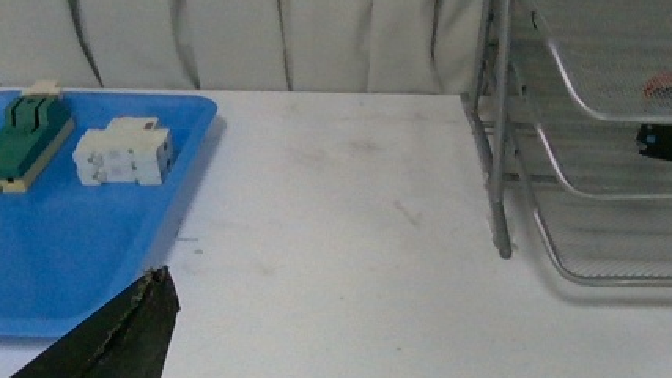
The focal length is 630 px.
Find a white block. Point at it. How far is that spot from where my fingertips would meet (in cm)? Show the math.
Where the fingertips would meet: pixel (418, 277), depth ≈ 10.2 cm
White block: pixel (121, 151), depth ≈ 55.6 cm
Forward = object depth - fingertip depth = 55.6 - 10.2 = 45.4 cm
Right of the fingertips ≈ -22.3 cm
Down from the fingertips ≈ -1.5 cm
Straight-line distance = sqrt(forward^2 + right^2 + down^2) = sqrt(45.4^2 + (-22.3)^2 + (-1.5)^2) = 50.6 cm
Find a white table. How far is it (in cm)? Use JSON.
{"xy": [334, 277], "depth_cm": 47.5}
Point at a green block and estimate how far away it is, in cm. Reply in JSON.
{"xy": [22, 142], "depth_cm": 57.6}
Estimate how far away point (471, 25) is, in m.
0.691
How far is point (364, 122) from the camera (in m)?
0.684
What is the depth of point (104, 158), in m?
0.559
